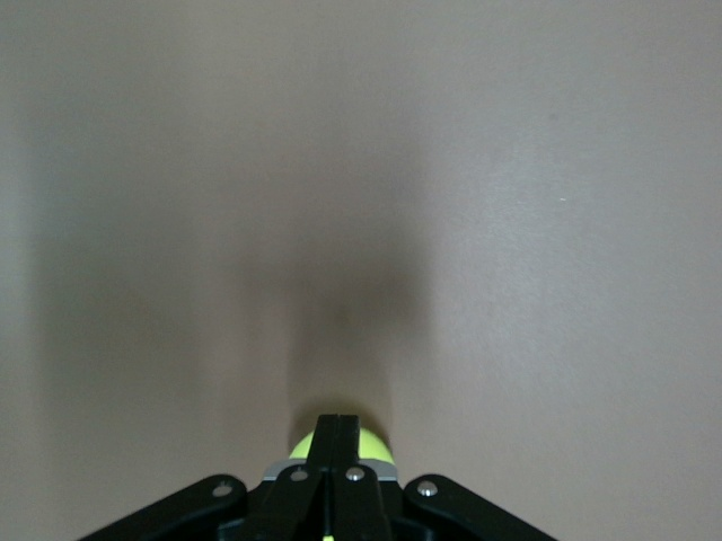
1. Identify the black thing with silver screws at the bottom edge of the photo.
It is the gripper of the robot or hand-held device that the camera is mounted on.
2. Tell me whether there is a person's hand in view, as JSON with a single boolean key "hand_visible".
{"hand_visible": false}
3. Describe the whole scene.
A plain, pale grey surface fills most of the view, with soft, blurry shadows in the middle and on the left. At the bottom, a black gripper with silver screws reaches in, and a rounded yellow-green object shows behind its tip.
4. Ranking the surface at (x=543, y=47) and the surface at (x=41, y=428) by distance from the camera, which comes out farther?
The surface at (x=41, y=428)
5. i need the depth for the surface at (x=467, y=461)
26.1 cm
